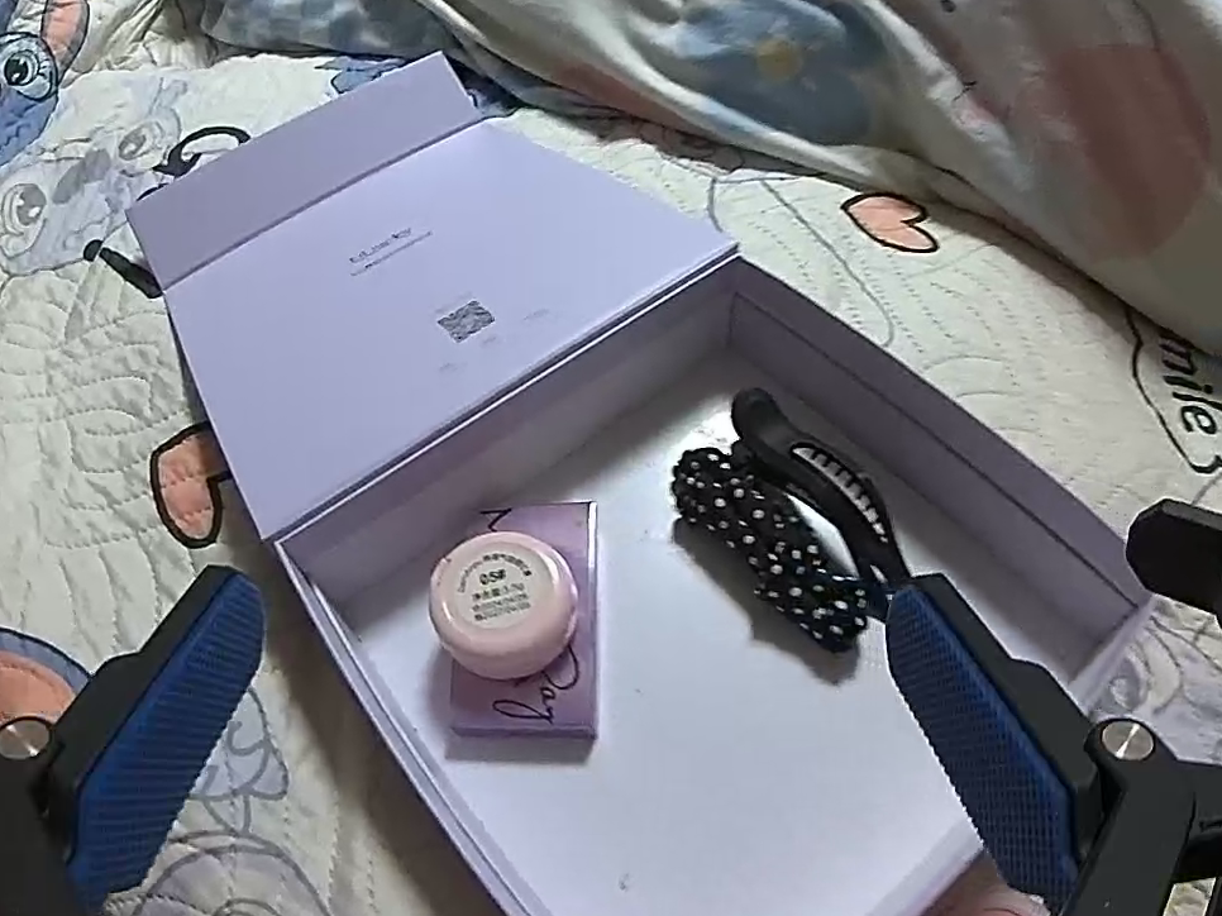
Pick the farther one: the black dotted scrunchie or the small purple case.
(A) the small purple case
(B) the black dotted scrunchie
B
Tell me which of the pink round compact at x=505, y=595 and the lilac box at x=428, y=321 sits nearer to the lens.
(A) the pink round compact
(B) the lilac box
A
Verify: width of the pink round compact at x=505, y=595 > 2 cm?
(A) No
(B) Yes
B
